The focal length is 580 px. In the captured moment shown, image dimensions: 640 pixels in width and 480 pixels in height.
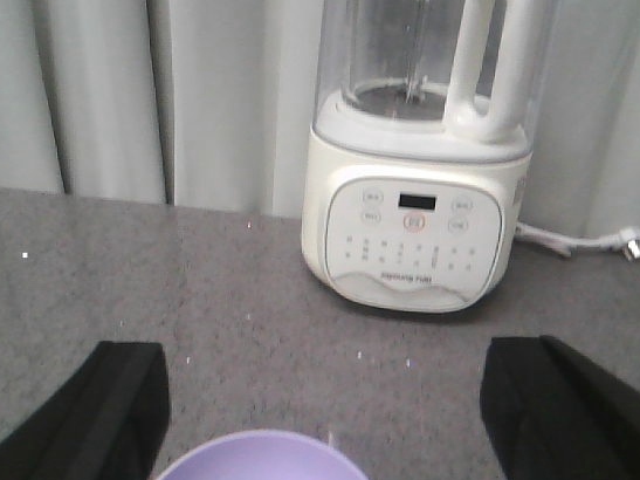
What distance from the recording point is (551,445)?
0.267ft

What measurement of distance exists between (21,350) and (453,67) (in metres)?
0.434

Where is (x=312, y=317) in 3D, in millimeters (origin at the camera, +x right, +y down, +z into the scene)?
(-7, 73, 548)

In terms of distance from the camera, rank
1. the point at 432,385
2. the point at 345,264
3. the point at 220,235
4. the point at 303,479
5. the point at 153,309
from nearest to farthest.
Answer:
the point at 303,479 → the point at 432,385 → the point at 345,264 → the point at 153,309 → the point at 220,235

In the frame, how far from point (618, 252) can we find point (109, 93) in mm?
615

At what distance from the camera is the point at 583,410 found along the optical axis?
91 mm

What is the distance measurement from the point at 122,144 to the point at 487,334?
0.468 metres

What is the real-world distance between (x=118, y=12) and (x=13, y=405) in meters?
0.405

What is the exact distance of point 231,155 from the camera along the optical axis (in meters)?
0.689

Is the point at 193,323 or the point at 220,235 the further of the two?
the point at 220,235

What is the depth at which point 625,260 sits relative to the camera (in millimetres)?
663

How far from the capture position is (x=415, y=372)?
1.614 feet

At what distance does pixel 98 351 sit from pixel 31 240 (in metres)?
0.607

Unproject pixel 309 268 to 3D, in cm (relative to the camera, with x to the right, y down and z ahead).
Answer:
(-1.1, 3.1, 61.9)

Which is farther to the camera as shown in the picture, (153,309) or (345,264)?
(153,309)

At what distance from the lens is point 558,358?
101mm

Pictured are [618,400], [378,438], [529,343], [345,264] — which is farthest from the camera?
[345,264]

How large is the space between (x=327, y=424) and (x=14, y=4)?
55.2cm

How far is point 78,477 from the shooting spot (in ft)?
0.248

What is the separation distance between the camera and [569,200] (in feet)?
2.203

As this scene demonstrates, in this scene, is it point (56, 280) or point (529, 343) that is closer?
point (529, 343)

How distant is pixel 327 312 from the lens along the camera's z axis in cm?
55.7

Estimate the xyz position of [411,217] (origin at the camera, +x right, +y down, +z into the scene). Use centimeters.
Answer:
(7.6, -1.9, 48.4)
